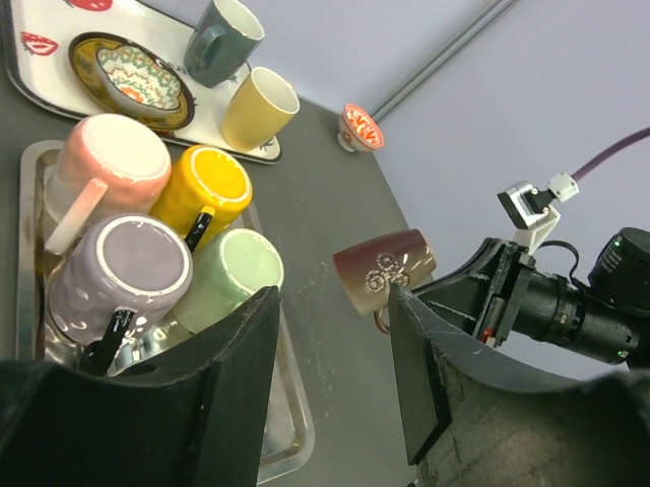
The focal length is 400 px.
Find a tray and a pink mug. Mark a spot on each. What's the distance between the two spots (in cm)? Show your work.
Tray: at (287, 446), depth ≈ 40.2 cm
Pink mug: at (112, 169), depth ≈ 31.6 cm
Gap across the image ≈ 29.8 cm
Depth gap = 40.2 − 31.6 = 8.6 cm
Distance = √(gap across the image² + depth gap²) = √(29.8² + 8.6²) = 31.0 cm
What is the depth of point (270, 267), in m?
0.388
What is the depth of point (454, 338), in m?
0.093
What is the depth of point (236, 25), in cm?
56.4
